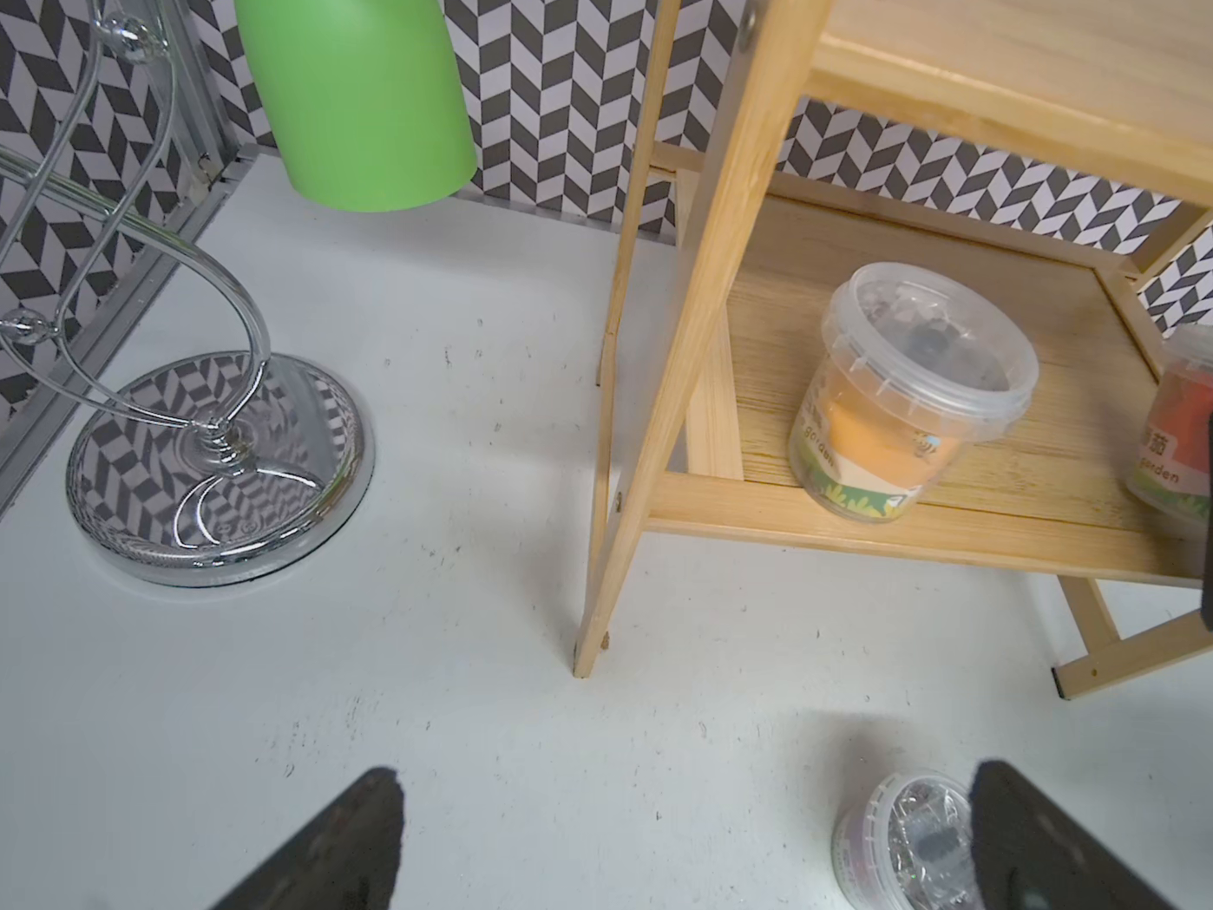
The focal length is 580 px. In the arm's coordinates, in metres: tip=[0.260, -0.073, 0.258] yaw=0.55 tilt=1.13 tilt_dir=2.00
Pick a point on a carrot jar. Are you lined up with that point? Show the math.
Carrot jar: pixel (923, 381)
Going straight down, the gripper lands at: (535, 869)
Offset right in the picture ≈ 0.080 m
Offset up in the picture ≈ 0.098 m
Picture right, in the arm's axes = (cos(yaw), sin(yaw)) = (cos(0.55), sin(0.55)) = (0.853, 0.523)
Picture up, in the arm's axes = (-sin(yaw), cos(yaw)) = (-0.523, 0.853)
Move = offset right × picture right + offset up × picture up = 0.080 × (0.853, 0.523) + 0.098 × (-0.523, 0.853) = (0.017, 0.125) m
Goal = tip + move = (0.260, -0.073) + (0.017, 0.125) = (0.277, 0.052) m
Distance to move = √(0.017² + 0.125²) = 0.126 m
Lined up (within 0.02 m)? 0.126 ≥ 0.02, so no
